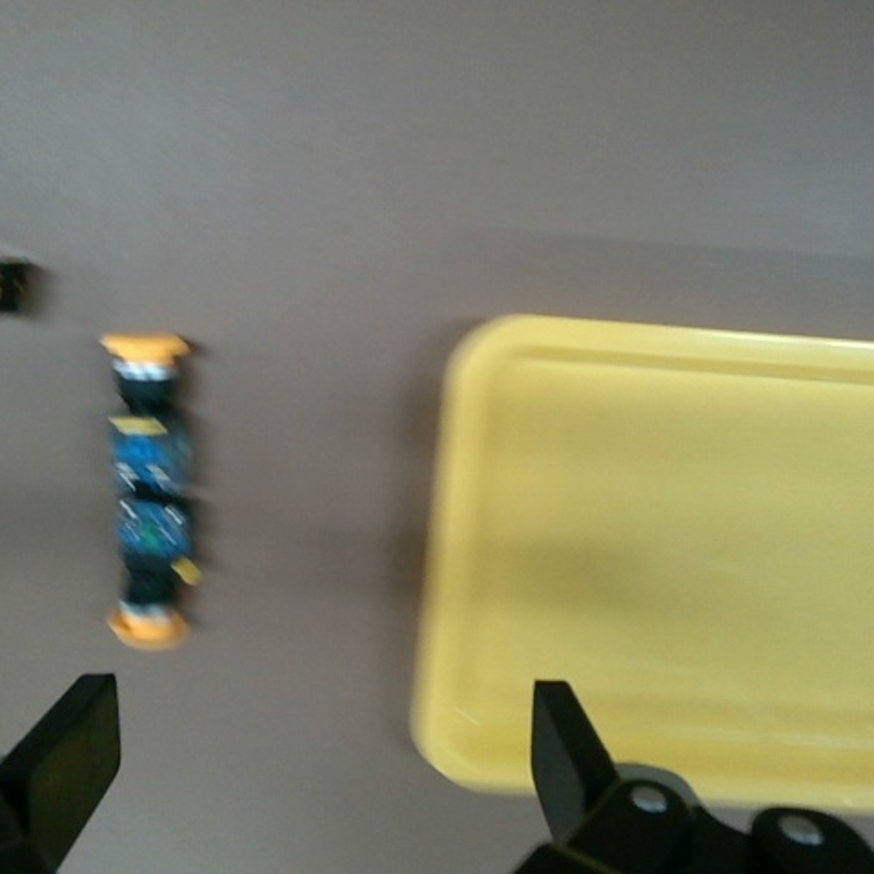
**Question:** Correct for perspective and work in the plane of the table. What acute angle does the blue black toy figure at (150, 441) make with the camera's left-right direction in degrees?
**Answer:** 83

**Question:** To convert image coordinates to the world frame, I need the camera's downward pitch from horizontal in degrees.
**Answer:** 77

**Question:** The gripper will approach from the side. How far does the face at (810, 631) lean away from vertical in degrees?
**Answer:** 90

